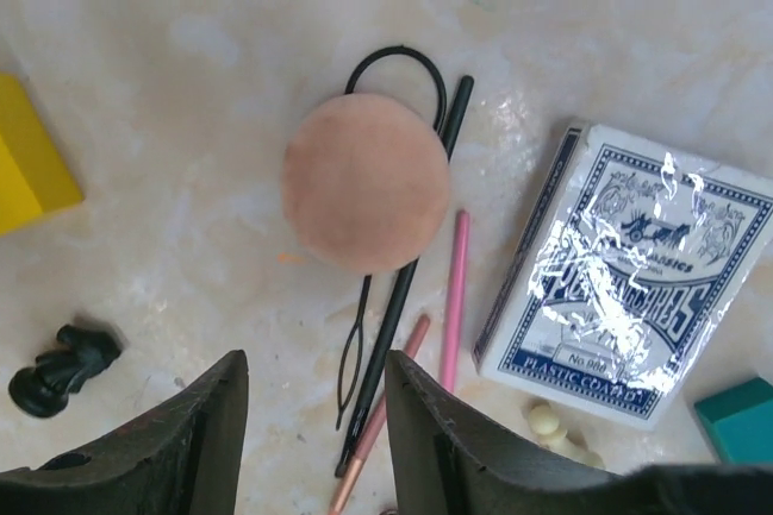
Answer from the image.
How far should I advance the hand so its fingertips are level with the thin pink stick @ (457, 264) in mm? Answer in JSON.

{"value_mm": 47}

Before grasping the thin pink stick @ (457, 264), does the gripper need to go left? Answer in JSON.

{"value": false}

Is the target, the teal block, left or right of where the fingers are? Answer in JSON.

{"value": "right"}

